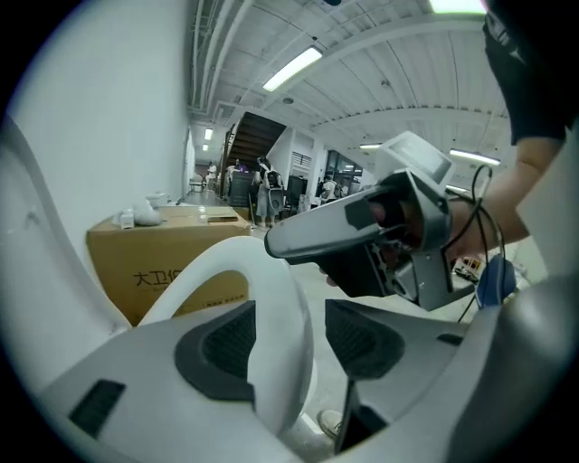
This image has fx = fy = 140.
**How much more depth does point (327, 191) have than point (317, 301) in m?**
About 3.00 m

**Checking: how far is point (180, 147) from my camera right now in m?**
About 2.29 m

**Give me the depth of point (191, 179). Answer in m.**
About 4.35 m

